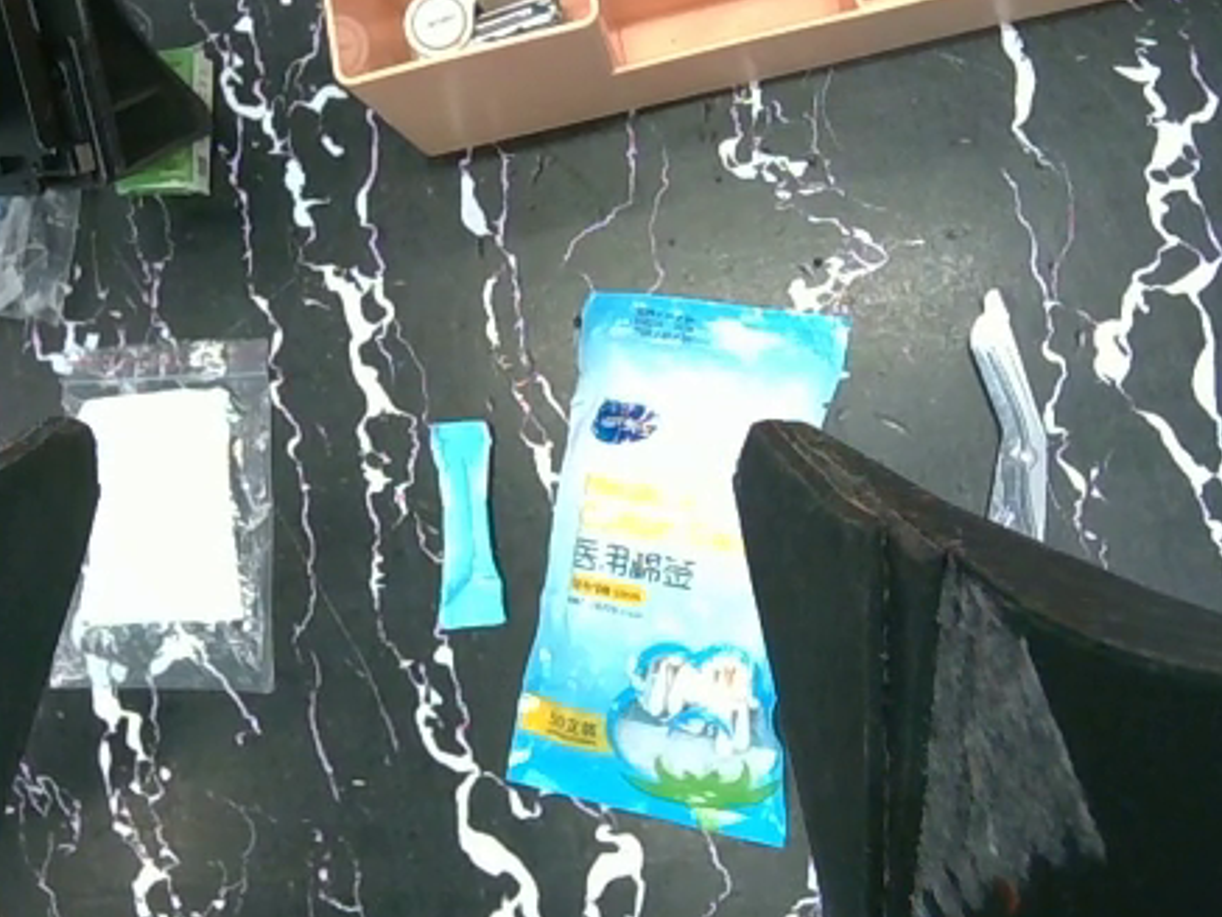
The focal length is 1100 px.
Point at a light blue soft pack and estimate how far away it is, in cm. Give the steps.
Location: (650, 694)
Edges: (645, 811), (709, 304)
Size in the image = sqrt((709 - 645)^2 + (811 - 304)^2) = 511 px
Physical size ≈ 17.4 cm
Distance from the camera = focal length * physical size / size in the image = 1100 * 17.4 / 511 = 37.5 cm
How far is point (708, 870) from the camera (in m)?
0.371
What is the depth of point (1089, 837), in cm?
6.9
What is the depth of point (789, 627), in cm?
12.8
